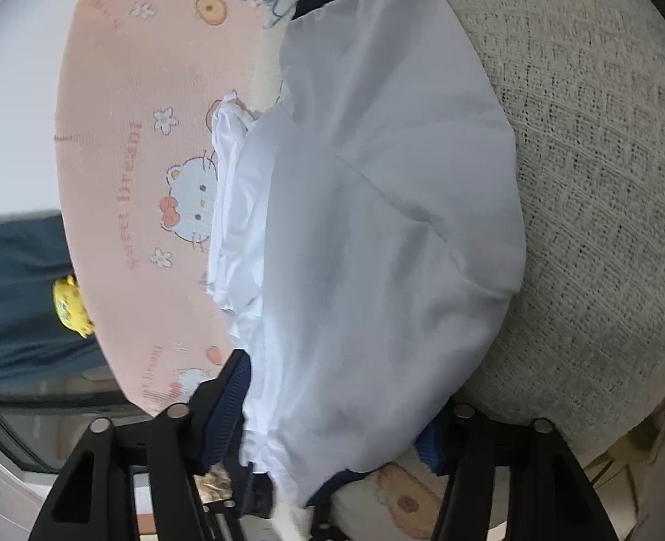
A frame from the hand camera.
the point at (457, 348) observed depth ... 0.074 metres
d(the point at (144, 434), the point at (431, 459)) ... 0.088 metres
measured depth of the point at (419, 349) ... 0.084 metres
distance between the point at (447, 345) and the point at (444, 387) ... 0.013 metres
